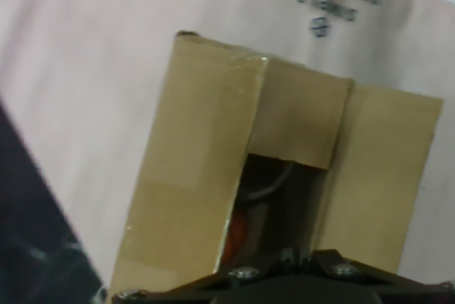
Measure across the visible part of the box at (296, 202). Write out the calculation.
Physical size ≈ 15.1 cm
Endpoints: (143, 161), (407, 232)
Size in the image = √((407 − 143)² + (232 − 161)²) = 273 px
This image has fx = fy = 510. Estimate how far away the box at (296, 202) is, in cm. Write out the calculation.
Depth = focal length × physical size / size in the image = 510 × 15.1 / 273 = 28.2 cm
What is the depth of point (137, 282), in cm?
28.0
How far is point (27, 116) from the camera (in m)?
0.402
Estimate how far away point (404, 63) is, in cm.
46.5
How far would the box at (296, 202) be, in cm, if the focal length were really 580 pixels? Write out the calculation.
Depth = focal length × physical size / size in the image = 580 × 15.1 / 273 = 32.1 cm
